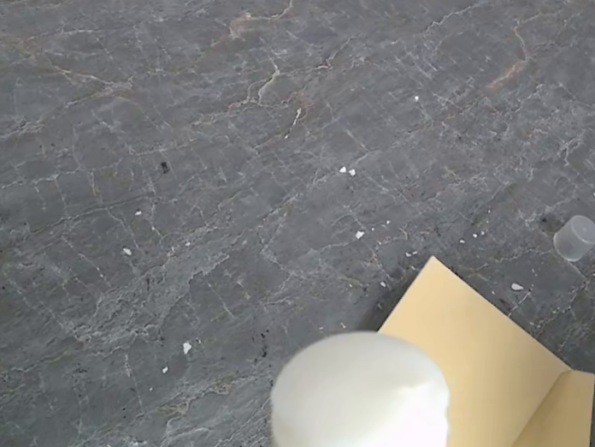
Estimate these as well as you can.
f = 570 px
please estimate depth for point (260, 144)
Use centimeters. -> roughly 43 cm
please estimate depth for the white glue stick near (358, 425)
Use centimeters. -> roughly 7 cm
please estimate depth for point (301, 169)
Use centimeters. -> roughly 43 cm
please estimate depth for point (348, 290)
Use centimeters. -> roughly 38 cm
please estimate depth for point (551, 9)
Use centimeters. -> roughly 61 cm
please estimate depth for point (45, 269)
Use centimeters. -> roughly 35 cm
